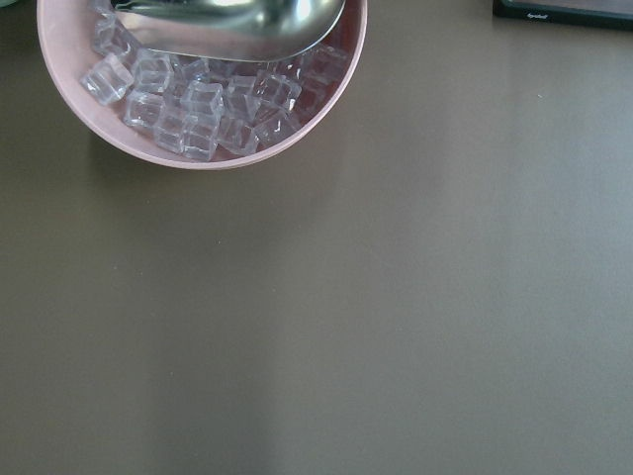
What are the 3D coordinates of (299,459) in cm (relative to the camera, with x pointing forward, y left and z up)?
(34.8, 1.4, -17.0)

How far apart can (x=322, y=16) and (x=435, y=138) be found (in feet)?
0.473

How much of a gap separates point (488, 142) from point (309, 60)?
161mm

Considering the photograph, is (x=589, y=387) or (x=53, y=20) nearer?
(x=53, y=20)

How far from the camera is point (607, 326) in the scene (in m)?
0.358

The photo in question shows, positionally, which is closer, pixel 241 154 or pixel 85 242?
pixel 241 154

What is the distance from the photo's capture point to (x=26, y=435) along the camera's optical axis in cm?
34.6

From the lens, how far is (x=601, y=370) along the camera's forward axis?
0.356m

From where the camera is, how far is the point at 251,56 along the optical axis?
28.3 centimetres

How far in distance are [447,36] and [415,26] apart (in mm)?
27

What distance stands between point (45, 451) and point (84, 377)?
62mm

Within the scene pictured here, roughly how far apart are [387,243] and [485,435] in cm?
16.5

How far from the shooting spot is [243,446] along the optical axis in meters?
0.348

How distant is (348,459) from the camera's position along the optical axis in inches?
13.73

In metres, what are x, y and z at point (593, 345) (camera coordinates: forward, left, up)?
(0.357, -0.216, -0.086)

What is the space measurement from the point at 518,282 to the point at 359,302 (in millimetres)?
126

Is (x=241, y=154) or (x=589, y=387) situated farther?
(x=589, y=387)

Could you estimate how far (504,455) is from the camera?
0.350 metres

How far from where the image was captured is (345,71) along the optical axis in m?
0.277

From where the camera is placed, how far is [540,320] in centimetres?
35.8

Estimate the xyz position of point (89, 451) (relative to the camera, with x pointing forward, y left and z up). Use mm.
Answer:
(346, 173, -164)
